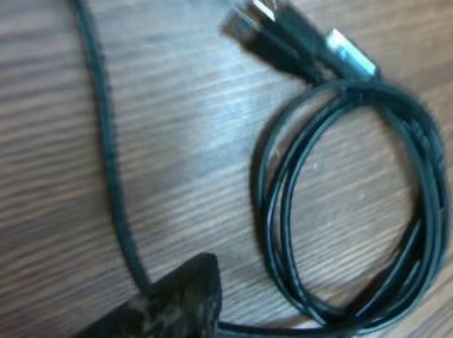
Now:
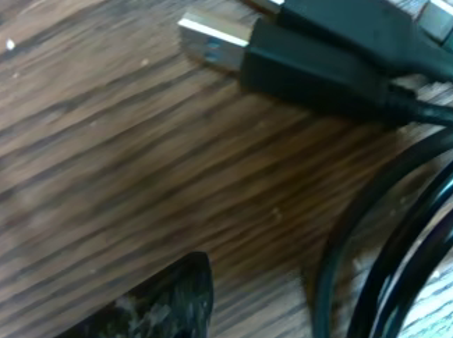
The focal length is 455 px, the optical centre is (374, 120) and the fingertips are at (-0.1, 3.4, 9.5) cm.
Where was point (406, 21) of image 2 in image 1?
[322, 40]
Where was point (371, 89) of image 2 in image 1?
[305, 62]
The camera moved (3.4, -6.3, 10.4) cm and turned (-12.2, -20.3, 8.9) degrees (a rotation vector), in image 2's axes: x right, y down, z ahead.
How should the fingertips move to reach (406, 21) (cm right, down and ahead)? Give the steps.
Same point in image 1: (322, 40)
Lens distortion: small
Corrected for the turn = (322, 40) rotated by (12.2, 20.3, -8.9) degrees = (466, -72)
Parallax in y = -72 - 21 = -93 px
Pixels from centre = -72 - 120 = -192 px
Depth = (focal length * move down - pixels from centre * move ahead) / parallax = (455 * (-6.3) - (-192) * 10.4) / (-93) = (-2866.5 - (-1996.8)) / (-93) = -869.7 / (-93) = 9.4 cm
Right of the camera = (x - centre x) * depth / focal length = (406 - 374) * 9.4 / 455 = 0.7 cm
Down from the camera = (y - centre y) * depth / focal length = (21 - 120) * 9.4 / 455 = -2.0 cm
Offset = (right, down, depth) - fingertips = (0.7, -2.0, 9.4) - (-0.1, 3.4, 9.5) = (0.8, -5.4, -0.1) cm
Would the fingertips close on that exact spot? no
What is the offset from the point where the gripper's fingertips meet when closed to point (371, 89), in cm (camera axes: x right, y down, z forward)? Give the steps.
Same point in image 1: (305, 62)
Lens distortion: small
Corrected for the turn = (305, 62) rotated by (12.2, 20.3, -8.9) degrees = (452, -43)
Parallax in y = -43 - 89 = -132 px
Pixels from centre = -43 - 120 = -163 px
Depth = (focal length * move down - pixels from centre * move ahead) / parallax = (455 * (-6.3) - (-163) * 10.4) / (-132) = (-2866.5 - (-1695.2)) / (-132) = -1171.3 / (-132) = 8.9 cm
Right of the camera = (x - centre x) * depth / focal length = (371 - 374) * 8.9 / 455 = -0.1 cm
Down from the camera = (y - centre y) * depth / focal length = (89 - 120) * 8.9 / 455 = -0.6 cm
Offset = (right, down, depth) - fingertips = (-0.1, -0.6, 8.9) - (-0.1, 3.4, 9.5) = (0.0, -4.0, -0.6) cm
Would the fingertips close on that exact spot? no
